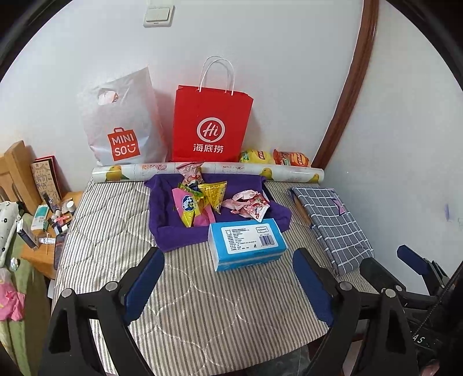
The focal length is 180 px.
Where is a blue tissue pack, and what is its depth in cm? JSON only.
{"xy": [242, 243], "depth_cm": 34.6}
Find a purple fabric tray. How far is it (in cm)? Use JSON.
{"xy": [171, 234], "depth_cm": 35.4}
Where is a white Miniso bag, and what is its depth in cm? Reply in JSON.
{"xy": [123, 127], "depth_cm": 39.2}
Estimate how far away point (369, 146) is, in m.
0.54
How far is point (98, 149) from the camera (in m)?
0.42
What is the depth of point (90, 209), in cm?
38.2
